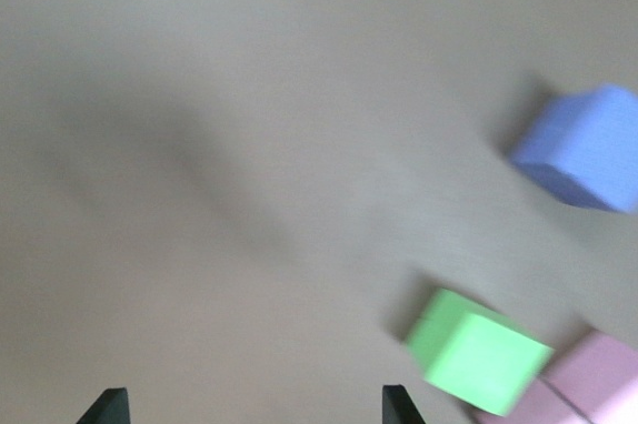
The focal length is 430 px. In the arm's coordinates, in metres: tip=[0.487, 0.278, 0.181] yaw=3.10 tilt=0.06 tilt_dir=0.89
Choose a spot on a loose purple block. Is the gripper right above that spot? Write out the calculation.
Loose purple block: pixel (584, 151)
Spot straight below the gripper: (277, 272)
Gap right in the image ~ 0.200 m
Gap up in the image ~ 0.093 m
Image right, in the arm's axes = (cos(yaw), sin(yaw)) = (cos(3.10), sin(3.10)) = (-0.999, 0.042)
Image up, in the arm's axes = (-sin(yaw), cos(yaw)) = (-0.042, -0.999)
Move = gap right * image right + gap up * image up = 0.200 * (-0.999, 0.042) + 0.093 * (-0.042, -0.999) = (-0.204, -0.085) m
Target = tip + move = (0.487, 0.278) + (-0.204, -0.085) = (0.283, 0.193) m
Length of the move = sqrt((-0.204)**2 + (-0.085)**2) = 0.221 m
Lined up (within 0.02 m)? 0.221 >= 0.02, so no
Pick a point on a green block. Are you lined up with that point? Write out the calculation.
Green block: pixel (476, 352)
Spot straight below the gripper: (277, 272)
Gap right in the image ~ 0.140 m
Gap up in the image ~ -0.044 m
Image right, in the arm's axes = (cos(yaw), sin(yaw)) = (cos(3.10), sin(3.10)) = (-0.999, 0.042)
Image up, in the arm's axes = (-sin(yaw), cos(yaw)) = (-0.042, -0.999)
Move = gap right * image right + gap up * image up = 0.140 * (-0.999, 0.042) + (-0.044) * (-0.042, -0.999) = (-0.138, 0.050) m
Target = tip + move = (0.487, 0.278) + (-0.138, 0.050) = (0.349, 0.328) m
Length of the move = sqrt((-0.138)**2 + 0.050**2) = 0.147 m
Lined up (within 0.02 m)? 0.147 >= 0.02, so no
